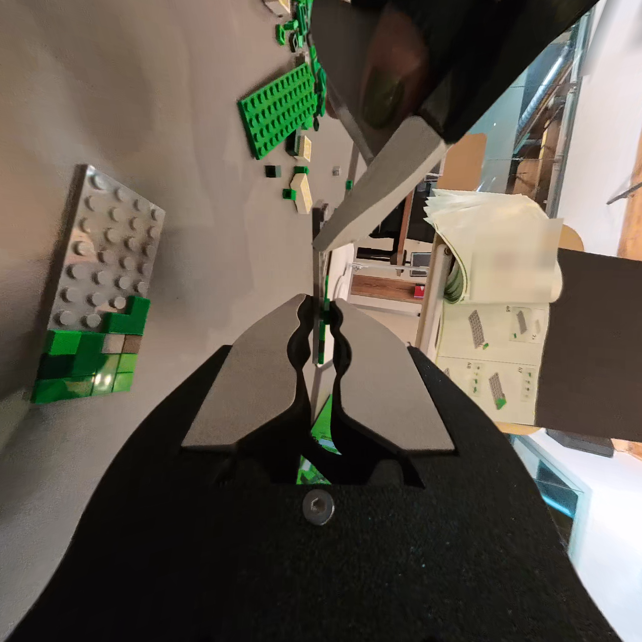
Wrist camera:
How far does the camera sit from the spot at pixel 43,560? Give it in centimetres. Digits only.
10.0
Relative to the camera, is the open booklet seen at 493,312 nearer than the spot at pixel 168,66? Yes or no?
no
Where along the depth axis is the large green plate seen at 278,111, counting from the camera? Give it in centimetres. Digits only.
18.9
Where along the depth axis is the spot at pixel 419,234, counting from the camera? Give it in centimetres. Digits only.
254.3
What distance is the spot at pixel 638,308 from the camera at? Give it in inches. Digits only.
16.7
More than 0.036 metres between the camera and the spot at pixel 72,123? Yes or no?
yes
